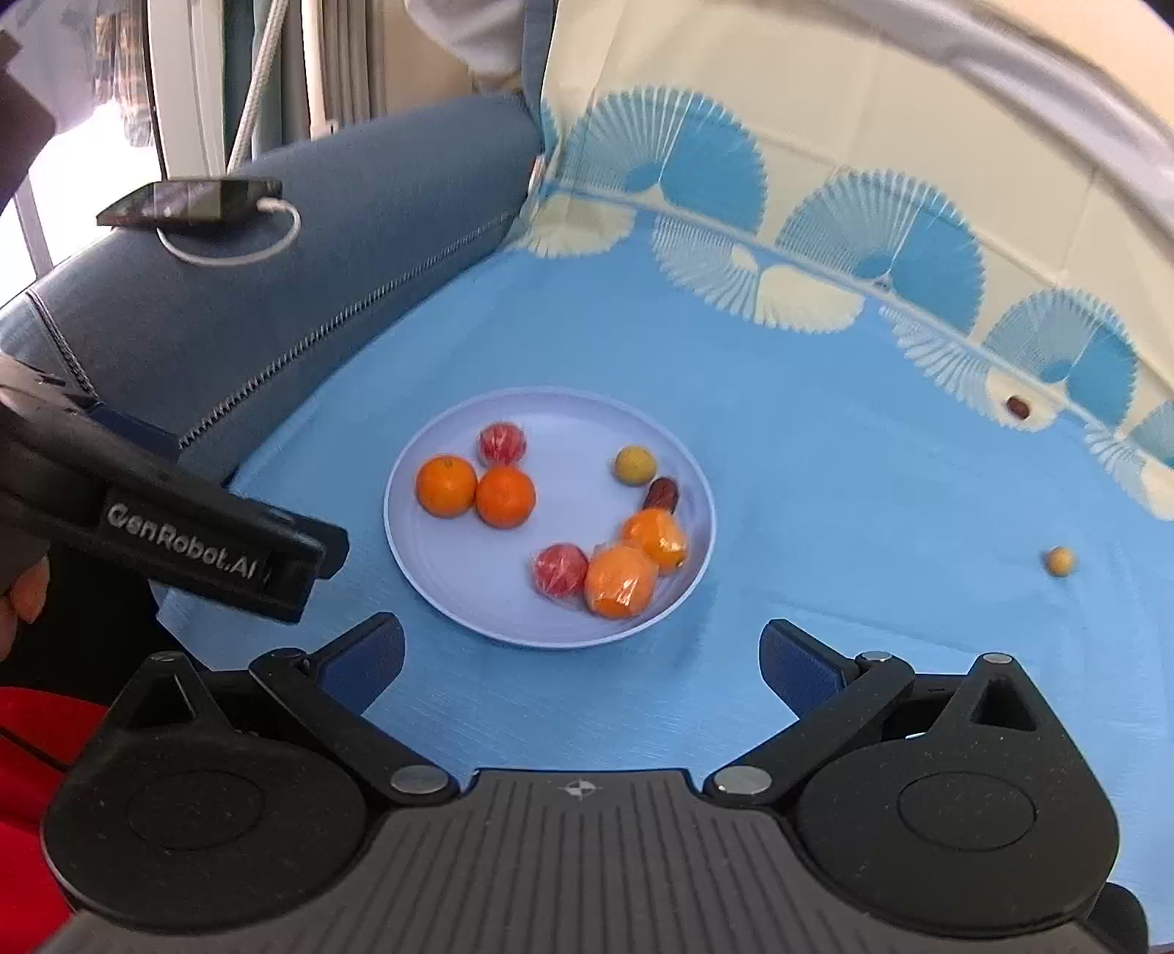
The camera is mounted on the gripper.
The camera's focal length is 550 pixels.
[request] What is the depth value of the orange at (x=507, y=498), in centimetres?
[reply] about 32.1 centimetres
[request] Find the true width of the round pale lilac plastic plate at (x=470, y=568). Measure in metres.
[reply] about 0.198 metres
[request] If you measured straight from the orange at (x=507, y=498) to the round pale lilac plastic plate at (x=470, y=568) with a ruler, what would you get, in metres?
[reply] about 0.046 metres
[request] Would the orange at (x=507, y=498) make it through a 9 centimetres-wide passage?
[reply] yes
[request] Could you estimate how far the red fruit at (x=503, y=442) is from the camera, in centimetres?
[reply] about 35.4 centimetres
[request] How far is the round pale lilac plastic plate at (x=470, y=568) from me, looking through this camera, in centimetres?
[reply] about 31.2 centimetres
